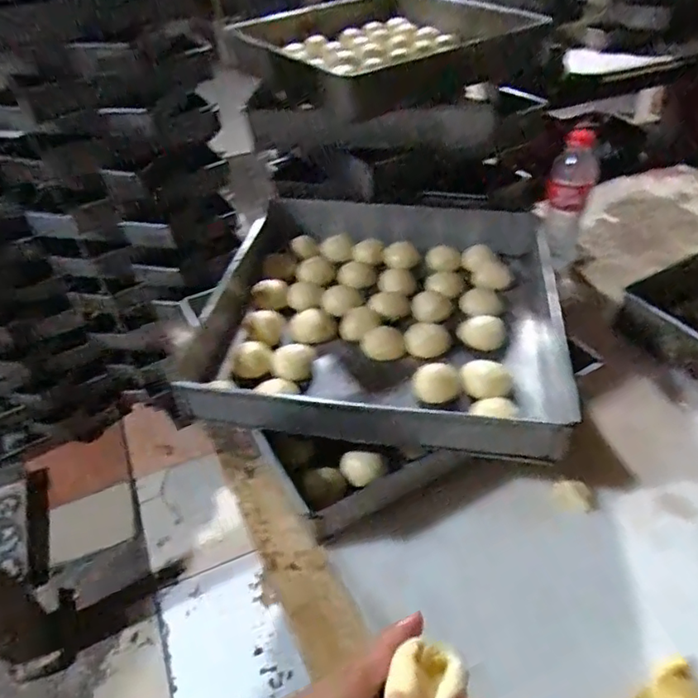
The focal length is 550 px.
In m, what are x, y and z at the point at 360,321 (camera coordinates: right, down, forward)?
(0.015, -0.036, 0.717)

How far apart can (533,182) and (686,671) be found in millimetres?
929

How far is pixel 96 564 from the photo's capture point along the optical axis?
1575 millimetres

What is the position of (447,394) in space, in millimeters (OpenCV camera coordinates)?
(113, 52, 627)

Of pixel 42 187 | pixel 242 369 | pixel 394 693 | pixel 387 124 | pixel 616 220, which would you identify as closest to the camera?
pixel 394 693

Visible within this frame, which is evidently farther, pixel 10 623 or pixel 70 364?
pixel 70 364

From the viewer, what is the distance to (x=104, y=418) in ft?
6.188

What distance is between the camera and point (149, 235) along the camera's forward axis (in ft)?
4.667

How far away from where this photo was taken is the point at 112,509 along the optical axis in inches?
67.38

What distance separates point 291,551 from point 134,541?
1.245 m

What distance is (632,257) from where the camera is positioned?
0.984 metres

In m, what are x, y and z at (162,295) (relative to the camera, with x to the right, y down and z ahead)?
(-0.545, -0.156, 1.594)

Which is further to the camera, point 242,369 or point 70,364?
point 70,364

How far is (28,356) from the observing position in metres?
1.710

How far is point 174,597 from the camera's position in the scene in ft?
4.896

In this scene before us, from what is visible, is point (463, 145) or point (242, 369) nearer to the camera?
point (242, 369)

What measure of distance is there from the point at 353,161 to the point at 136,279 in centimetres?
86.7

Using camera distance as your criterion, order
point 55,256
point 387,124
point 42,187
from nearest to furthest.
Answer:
point 387,124 → point 42,187 → point 55,256

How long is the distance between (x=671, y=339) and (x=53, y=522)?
168.1cm

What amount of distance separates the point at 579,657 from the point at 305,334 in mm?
471

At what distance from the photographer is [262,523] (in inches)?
24.18

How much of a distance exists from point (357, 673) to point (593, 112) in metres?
2.730

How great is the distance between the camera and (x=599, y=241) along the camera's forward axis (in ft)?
3.450
